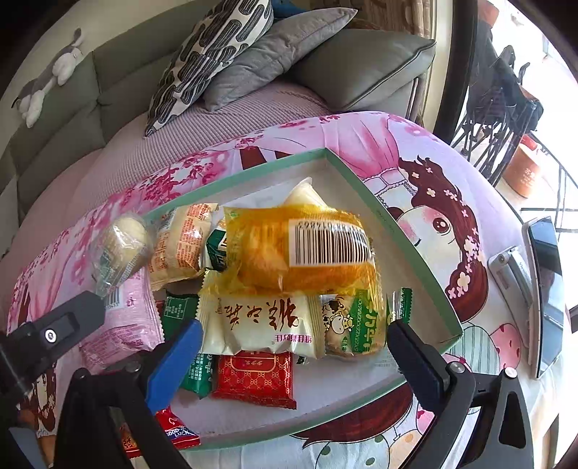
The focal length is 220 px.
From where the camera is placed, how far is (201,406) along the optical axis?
13.2 cm

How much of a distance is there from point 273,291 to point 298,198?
0.080 metres

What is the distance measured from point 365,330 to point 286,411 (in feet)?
0.262

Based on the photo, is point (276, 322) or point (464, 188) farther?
point (464, 188)

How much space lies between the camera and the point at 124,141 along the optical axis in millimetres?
406

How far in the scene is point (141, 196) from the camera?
26.8cm

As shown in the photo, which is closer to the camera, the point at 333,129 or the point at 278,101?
the point at 333,129

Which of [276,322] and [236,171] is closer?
[276,322]

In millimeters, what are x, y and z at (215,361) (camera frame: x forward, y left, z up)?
(146, 59, -80)

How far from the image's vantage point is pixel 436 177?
22.6 cm

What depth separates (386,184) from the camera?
0.226 m

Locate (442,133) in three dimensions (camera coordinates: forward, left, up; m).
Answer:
(0.661, -0.615, 0.501)

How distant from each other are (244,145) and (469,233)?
314mm

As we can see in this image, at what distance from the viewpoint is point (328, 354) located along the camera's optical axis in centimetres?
13.4

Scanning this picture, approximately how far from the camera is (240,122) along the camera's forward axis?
13.75 inches

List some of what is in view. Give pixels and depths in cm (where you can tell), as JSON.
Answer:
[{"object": "phone", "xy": [545, 288]}, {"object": "red square packet", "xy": [252, 375], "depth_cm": 13.2}, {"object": "yellow packet", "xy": [299, 248], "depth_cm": 12.0}]

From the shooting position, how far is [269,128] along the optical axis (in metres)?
0.320

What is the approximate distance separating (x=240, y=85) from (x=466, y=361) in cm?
55.3
